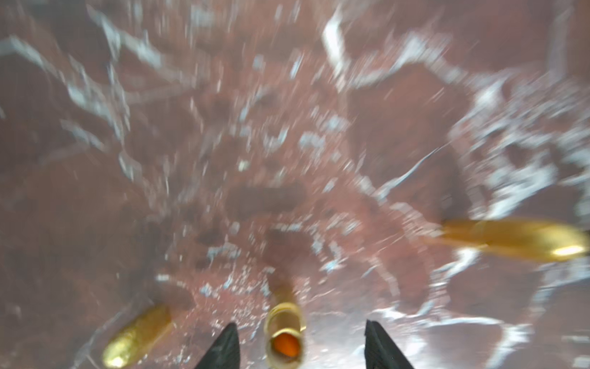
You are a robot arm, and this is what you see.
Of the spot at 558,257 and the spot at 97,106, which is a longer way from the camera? I'd go with the spot at 97,106.
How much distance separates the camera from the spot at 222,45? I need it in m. 0.171 m or so.
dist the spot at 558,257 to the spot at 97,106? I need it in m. ~0.259 m
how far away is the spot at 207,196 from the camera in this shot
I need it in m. 0.159 m.
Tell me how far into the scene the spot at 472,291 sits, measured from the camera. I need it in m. I'd say 0.161 m.
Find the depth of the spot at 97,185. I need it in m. The spot at 97,185 sits about 0.156 m away.
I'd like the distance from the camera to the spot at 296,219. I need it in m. 0.160 m from the camera.
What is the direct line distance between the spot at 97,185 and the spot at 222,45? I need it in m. 0.117 m or so.
